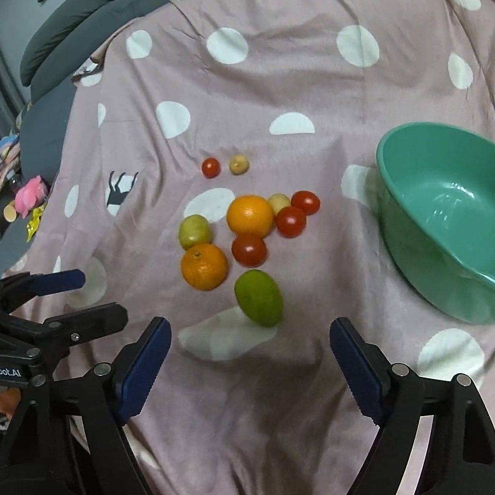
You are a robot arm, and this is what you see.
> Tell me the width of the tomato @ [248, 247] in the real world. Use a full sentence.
To grasp the tomato @ [248, 247], the gripper must open about 3.2 centimeters.
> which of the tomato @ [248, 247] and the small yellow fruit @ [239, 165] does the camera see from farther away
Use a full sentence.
Measured from the camera, the farther of the tomato @ [248, 247] and the small yellow fruit @ [239, 165] is the small yellow fruit.
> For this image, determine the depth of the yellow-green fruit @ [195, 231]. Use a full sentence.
The z-distance from the camera to the yellow-green fruit @ [195, 231] is 23.6 centimeters.
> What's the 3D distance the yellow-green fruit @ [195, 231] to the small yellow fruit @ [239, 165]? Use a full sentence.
In the real scene, the yellow-green fruit @ [195, 231] and the small yellow fruit @ [239, 165] are separated by 13.3 centimeters, point to point.
